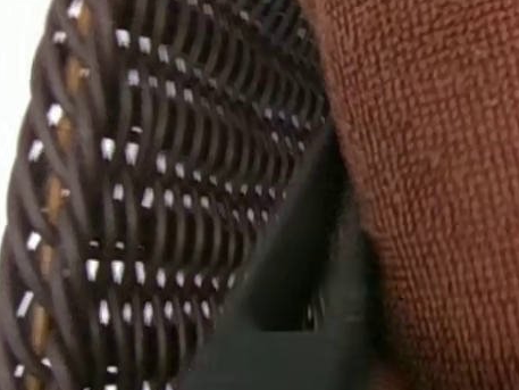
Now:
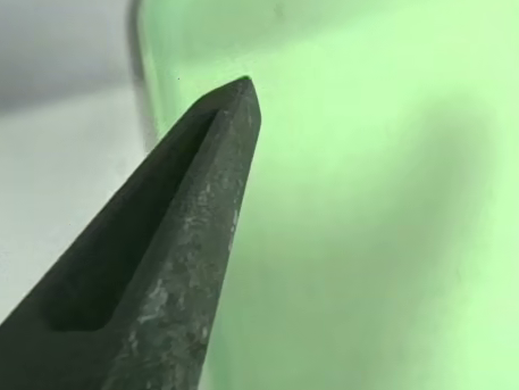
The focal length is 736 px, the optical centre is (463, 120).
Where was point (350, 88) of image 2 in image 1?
out of view
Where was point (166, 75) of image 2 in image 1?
out of view
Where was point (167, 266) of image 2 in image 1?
on the gripper
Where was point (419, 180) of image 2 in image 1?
out of view
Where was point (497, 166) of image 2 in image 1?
out of view
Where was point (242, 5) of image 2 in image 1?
out of view
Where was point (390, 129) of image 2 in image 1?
out of view
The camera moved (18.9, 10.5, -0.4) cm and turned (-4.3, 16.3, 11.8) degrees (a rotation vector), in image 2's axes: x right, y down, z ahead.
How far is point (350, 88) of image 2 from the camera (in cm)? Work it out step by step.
In image 1: out of view, so can't triangulate
Depth ≈ 22.2 cm
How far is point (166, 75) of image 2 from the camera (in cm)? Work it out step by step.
In image 1: out of view, so can't triangulate
Depth ≈ 21.6 cm
